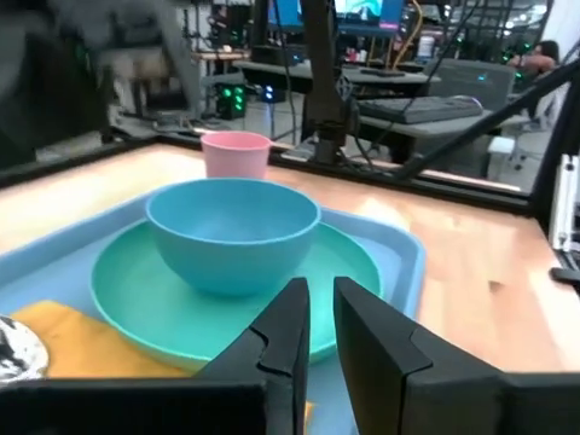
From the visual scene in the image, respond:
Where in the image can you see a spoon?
[0,344]

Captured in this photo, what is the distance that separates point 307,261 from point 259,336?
0.342 metres

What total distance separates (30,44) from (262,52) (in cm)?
123.2

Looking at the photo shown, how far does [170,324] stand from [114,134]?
588mm

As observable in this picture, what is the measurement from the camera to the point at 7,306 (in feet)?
1.043

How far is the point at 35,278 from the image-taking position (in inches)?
14.02

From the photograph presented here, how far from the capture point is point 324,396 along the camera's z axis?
0.881ft

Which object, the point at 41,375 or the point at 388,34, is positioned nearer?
the point at 41,375

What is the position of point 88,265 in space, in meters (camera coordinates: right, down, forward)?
(-0.202, 0.048, 0.385)

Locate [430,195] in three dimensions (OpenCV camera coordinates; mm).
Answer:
(243, -39, 683)

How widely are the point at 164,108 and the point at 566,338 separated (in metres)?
0.393

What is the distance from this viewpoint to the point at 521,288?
1.433ft

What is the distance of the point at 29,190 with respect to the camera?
54.9cm

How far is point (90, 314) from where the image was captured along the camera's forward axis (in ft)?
1.047

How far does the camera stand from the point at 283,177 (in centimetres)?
70.6

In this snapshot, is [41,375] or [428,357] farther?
[41,375]

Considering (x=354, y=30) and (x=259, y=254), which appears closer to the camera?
(x=259, y=254)

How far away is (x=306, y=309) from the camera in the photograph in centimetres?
8.5
